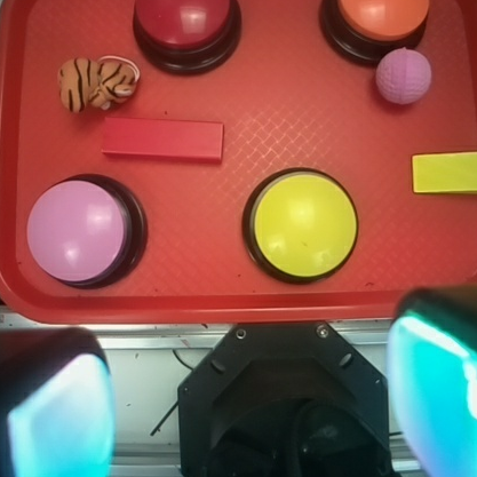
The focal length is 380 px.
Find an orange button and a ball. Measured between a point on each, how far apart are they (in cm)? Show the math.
Orange button: at (381, 2), depth ~ 27.9 cm
Ball: at (403, 77), depth ~ 27.8 cm
Difference in the image plane ~ 6.0 cm
Depth difference = 27.9 - 27.8 = 0.1 cm
Straight-line distance = sqrt(difference in the image plane**2 + depth difference**2) = sqrt(6.0**2 + 0.1**2) = 6.0 cm
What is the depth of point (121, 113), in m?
0.311
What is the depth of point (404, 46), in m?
0.294
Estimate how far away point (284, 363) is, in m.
0.275
